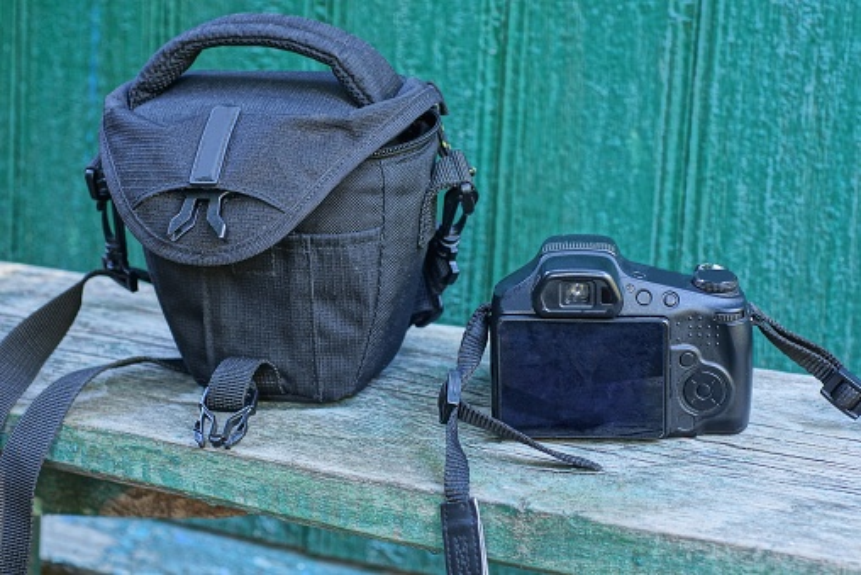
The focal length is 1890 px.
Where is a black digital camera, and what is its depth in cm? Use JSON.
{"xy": [619, 348], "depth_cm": 89.3}
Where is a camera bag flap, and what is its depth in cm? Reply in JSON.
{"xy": [249, 138], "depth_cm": 91.7}
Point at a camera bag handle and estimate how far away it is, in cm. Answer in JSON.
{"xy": [272, 34], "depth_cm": 93.8}
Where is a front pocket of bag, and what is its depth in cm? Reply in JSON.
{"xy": [280, 311], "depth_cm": 92.8}
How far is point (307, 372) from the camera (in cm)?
94.3
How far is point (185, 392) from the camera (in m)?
0.977
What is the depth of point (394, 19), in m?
1.148
